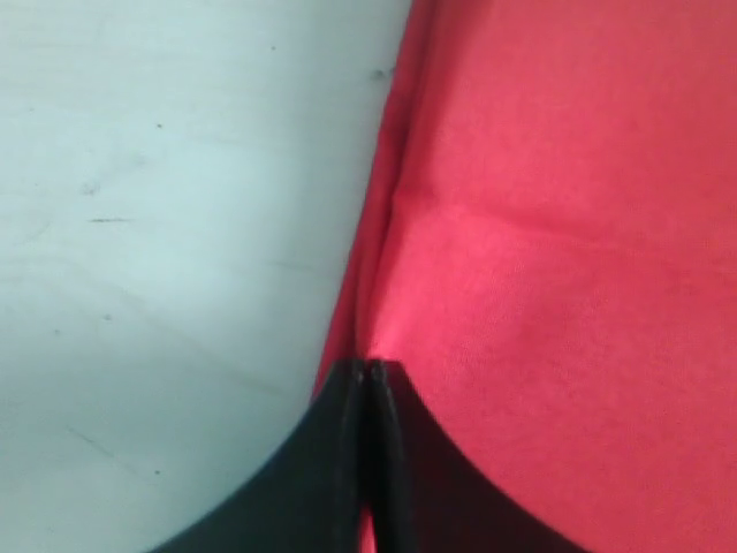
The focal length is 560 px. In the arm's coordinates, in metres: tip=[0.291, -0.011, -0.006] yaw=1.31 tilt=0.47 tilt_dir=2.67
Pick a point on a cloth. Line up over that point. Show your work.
Cloth: at (554, 287)
Going straight down, the gripper lands at: (366, 391)
Offset right in the picture ≈ 0.045 m
Offset up in the picture ≈ 0.024 m
Picture right, in the arm's axes = (cos(yaw), sin(yaw)) = (cos(1.31), sin(1.31)) = (0.258, 0.966)
Picture up, in the arm's axes = (-sin(yaw), cos(yaw)) = (-0.966, 0.258)
Move = offset right · picture right + offset up · picture up = 0.045 · (0.258, 0.966) + 0.024 · (-0.966, 0.258) = (-0.012, 0.050) m
New position = tip + move = (0.291, -0.011) + (-0.012, 0.050) = (0.279, 0.039) m
Length of the move = √((-0.012)² + 0.050²) = 0.051 m
Lined up before moving (within 0.02 m)? 0.051 ≥ 0.02, so no
